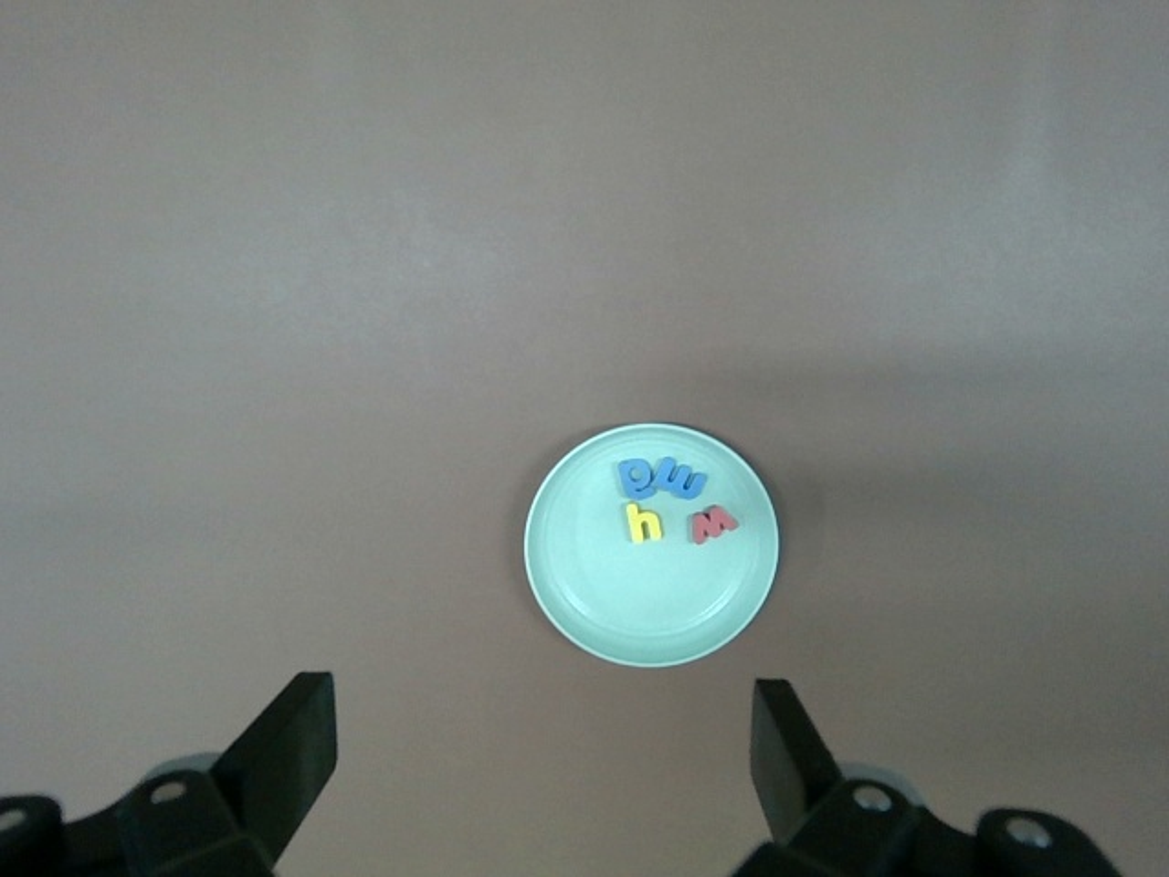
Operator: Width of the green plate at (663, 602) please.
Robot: My estimate is 0.200 meters.
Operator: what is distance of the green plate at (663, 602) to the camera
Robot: 0.589 meters, roughly.
